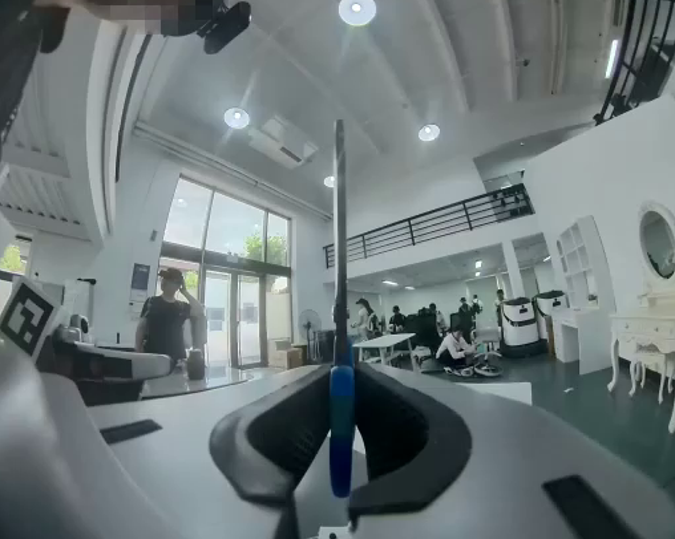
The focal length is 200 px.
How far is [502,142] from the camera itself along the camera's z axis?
12.306 feet

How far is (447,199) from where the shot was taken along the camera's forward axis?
4.70 m

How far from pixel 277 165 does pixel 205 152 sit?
2.07 m

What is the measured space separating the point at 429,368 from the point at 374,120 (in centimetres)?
601.2

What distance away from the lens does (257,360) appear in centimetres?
454.4

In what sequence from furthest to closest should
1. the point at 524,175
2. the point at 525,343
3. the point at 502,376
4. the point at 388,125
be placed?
the point at 388,125, the point at 524,175, the point at 525,343, the point at 502,376

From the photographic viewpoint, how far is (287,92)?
3561mm

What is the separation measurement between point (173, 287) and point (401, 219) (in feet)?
17.31

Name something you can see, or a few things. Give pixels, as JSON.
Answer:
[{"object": "blue handle", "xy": [340, 426]}]

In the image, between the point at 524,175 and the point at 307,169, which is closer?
the point at 524,175

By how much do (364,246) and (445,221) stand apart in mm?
2402

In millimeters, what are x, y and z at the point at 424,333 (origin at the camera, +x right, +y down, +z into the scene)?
(1869, 1404, 4029)

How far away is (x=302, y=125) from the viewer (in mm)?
4483

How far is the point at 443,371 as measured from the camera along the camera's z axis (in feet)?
9.98

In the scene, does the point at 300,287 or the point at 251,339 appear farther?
the point at 300,287

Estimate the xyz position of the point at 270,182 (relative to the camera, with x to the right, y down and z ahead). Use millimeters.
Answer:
(-1892, -2425, 5246)

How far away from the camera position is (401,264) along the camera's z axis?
5049 millimetres

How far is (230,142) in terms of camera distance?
4.40m
